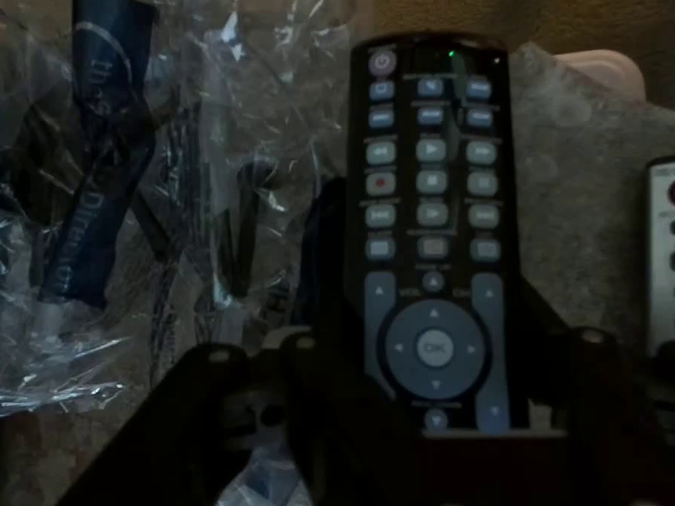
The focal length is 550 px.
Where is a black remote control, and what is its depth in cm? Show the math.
Pixel: (431, 268)
Endpoints: (345, 238), (517, 231)
Size in the image = sqrt((517 - 345)^2 + (238 - 231)^2) = 172 px
Actual size ≈ 4.5 cm
Depth = focal length * actual size / size in the image = 550 * 4.5 / 172 = 14.4 cm
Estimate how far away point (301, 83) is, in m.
0.188
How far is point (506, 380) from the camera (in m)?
0.136
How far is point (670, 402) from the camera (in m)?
0.114
